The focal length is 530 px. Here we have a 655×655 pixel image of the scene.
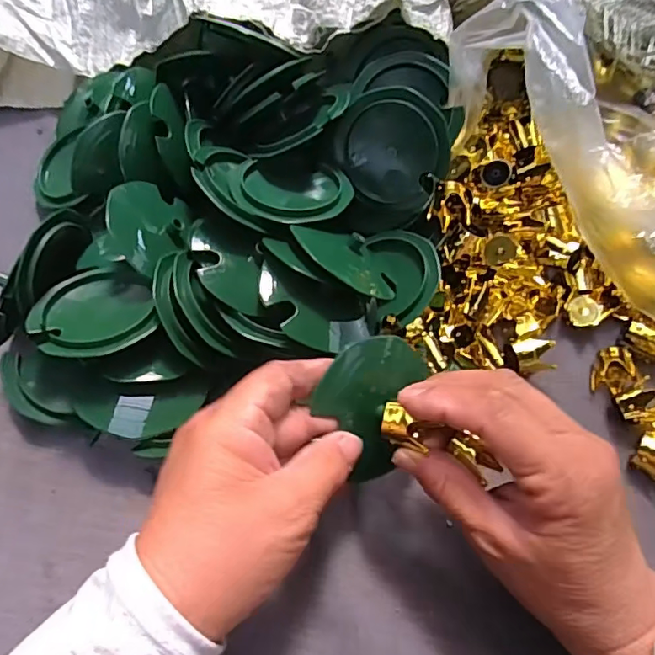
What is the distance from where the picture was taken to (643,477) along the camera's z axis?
12.83 inches

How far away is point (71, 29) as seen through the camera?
436mm

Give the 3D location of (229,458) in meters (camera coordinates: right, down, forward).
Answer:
(-0.039, 0.052, 0.211)

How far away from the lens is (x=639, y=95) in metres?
0.41

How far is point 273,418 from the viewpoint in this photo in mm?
235

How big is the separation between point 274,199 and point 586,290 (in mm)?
223

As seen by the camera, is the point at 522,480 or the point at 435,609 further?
the point at 435,609

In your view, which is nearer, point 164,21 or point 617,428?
point 617,428

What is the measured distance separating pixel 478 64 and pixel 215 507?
318mm

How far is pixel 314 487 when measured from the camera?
22.2 centimetres

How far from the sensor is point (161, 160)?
1.116ft

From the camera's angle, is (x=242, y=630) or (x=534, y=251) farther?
(x=534, y=251)

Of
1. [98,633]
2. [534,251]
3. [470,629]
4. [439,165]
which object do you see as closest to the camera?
[98,633]

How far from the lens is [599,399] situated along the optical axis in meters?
0.35

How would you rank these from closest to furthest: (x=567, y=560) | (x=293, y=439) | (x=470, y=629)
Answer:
(x=567, y=560) → (x=293, y=439) → (x=470, y=629)

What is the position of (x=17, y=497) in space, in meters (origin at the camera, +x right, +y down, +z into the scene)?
(-0.172, 0.095, 0.296)

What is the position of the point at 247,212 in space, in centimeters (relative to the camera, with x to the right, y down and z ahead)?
(-4.7, -6.7, 31.3)

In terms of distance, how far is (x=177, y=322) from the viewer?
0.964 ft

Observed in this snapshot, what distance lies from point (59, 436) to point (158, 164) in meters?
0.18

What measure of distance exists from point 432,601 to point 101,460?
20.2 cm

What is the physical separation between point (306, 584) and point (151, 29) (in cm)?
39.5

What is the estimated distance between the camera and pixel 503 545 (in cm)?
22.4

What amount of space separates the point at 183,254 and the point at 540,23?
232mm
